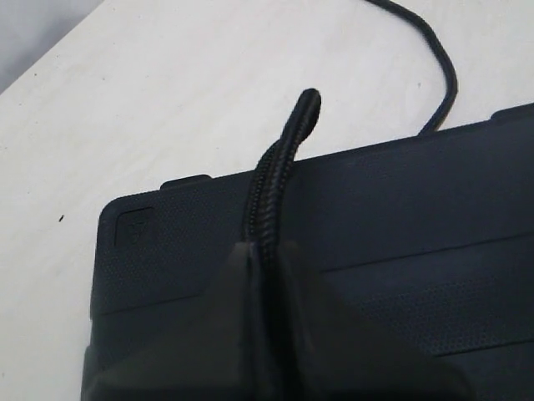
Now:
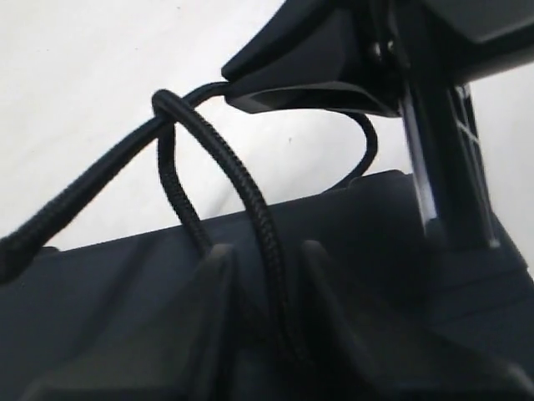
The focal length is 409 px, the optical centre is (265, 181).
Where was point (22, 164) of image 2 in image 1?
[177, 117]
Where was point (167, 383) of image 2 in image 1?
on the gripper
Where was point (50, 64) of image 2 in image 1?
[194, 31]
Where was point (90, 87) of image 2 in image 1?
[228, 48]
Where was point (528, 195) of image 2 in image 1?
out of view
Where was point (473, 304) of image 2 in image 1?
out of view
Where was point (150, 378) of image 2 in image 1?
on the gripper
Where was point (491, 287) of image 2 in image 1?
out of view
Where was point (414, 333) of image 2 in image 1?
on the gripper
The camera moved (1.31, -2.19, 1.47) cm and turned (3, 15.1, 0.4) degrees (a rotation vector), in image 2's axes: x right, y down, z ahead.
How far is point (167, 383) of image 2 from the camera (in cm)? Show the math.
In image 1: it moves with the camera, so can't triangulate
Depth by eye ≈ 5.6 cm
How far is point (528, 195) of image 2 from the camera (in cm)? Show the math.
In image 1: out of view, so can't triangulate
Depth by eye ≈ 28.8 cm
